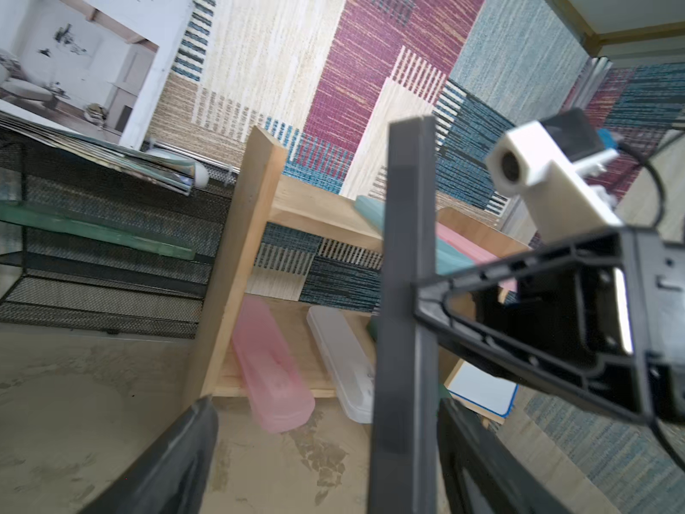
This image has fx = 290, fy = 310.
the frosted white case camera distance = 0.438 metres
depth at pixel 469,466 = 0.082 metres
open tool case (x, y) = No open tool case visible
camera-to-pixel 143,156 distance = 0.329 metres
